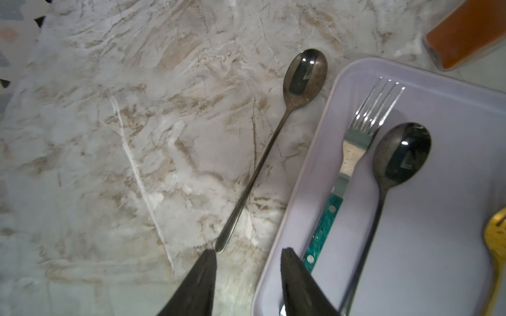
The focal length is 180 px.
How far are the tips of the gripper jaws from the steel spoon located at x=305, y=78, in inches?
6.1 inches.

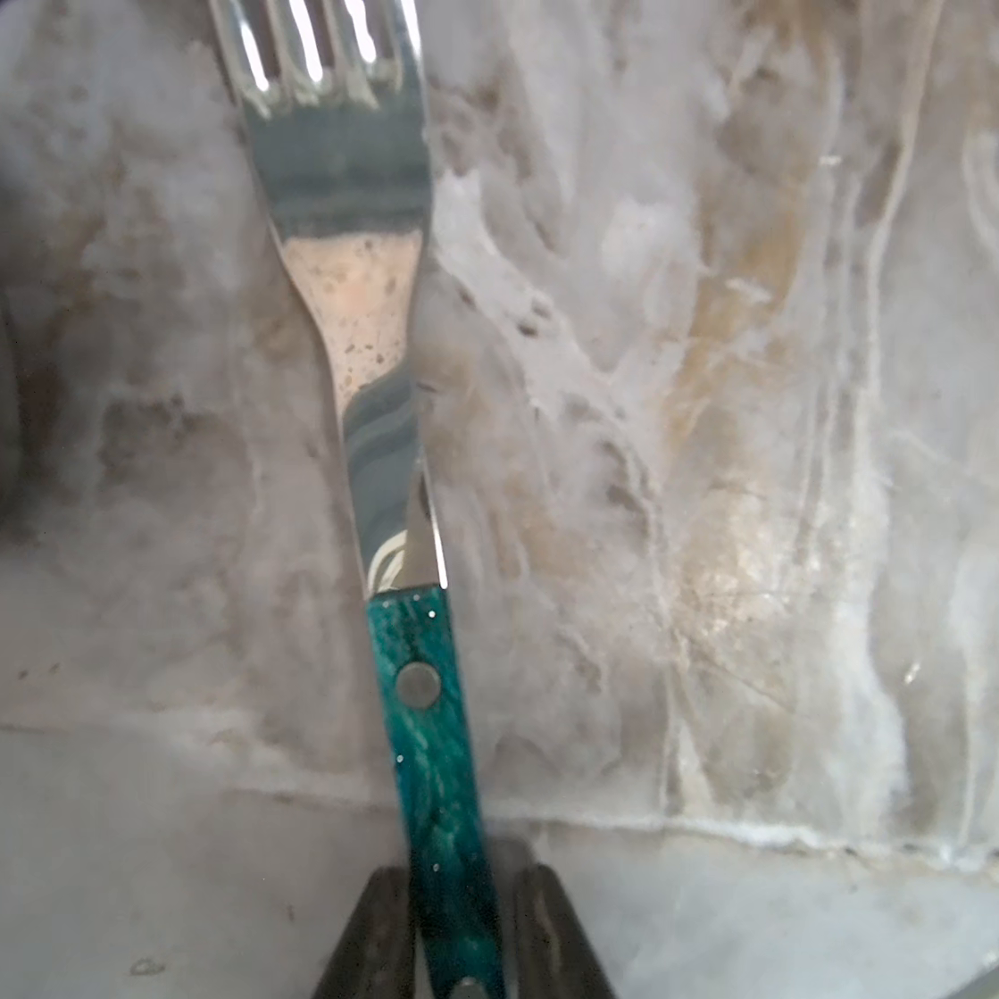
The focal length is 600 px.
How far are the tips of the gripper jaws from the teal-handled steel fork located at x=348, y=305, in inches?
3.4 inches.

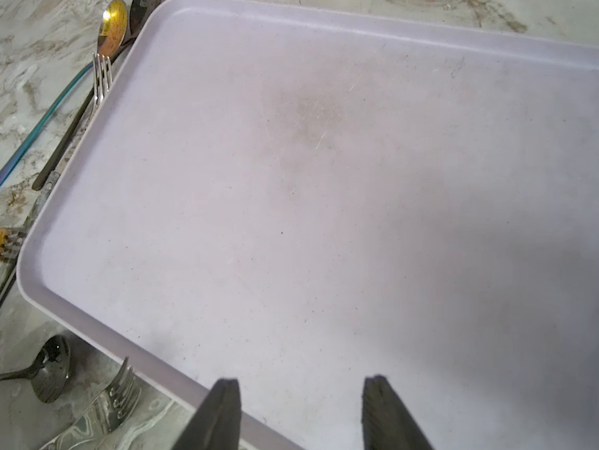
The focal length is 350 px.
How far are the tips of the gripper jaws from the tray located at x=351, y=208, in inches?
5.6 inches.

